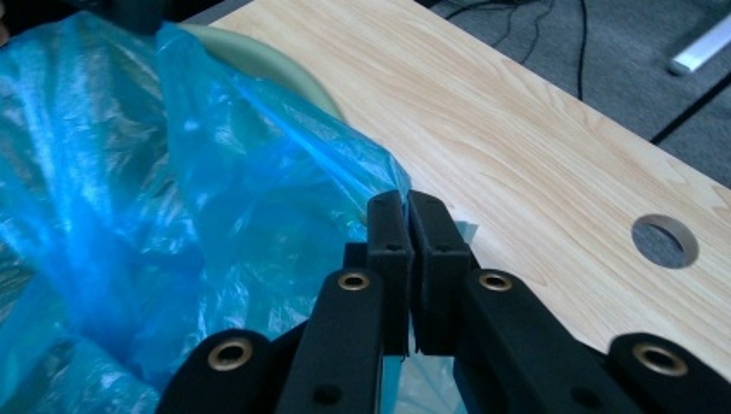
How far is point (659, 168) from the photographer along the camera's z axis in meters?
0.345

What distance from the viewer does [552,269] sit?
306mm

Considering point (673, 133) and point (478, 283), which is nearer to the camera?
point (478, 283)

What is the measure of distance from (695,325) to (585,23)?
4.621 feet

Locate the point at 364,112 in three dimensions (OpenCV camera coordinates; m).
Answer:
(0.000, -0.101, 0.404)

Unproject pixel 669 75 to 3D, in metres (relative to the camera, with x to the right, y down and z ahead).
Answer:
(0.979, -0.422, 1.194)

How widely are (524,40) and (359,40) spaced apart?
109.6 centimetres

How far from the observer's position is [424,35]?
45.8cm

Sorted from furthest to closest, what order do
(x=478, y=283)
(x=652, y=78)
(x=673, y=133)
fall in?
(x=652, y=78) → (x=673, y=133) → (x=478, y=283)

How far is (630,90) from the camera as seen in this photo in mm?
1175

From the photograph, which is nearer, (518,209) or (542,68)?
(518,209)

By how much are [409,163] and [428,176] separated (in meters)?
0.024

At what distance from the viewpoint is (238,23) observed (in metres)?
0.499

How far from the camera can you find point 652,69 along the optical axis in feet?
3.972

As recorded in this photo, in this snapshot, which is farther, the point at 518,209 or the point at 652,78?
the point at 652,78

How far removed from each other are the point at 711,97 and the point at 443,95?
0.836 metres

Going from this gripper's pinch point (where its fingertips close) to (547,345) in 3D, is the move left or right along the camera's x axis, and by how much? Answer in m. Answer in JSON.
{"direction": "right", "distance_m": 0.018}

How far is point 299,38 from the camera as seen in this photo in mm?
474

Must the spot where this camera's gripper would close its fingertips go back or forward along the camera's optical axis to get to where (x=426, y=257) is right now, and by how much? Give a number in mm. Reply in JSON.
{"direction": "back", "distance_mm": 36}

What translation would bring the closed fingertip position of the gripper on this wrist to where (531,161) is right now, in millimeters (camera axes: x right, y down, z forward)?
(151, -50, 246)

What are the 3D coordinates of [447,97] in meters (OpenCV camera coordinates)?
(0.089, -0.118, 0.406)

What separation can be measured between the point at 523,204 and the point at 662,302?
126mm

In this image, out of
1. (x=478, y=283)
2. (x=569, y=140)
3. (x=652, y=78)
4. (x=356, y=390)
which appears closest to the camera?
(x=356, y=390)

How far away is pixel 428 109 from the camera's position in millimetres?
399

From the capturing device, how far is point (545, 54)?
127.6cm

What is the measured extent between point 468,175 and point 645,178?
160mm

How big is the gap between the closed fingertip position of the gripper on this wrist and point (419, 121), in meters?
0.299
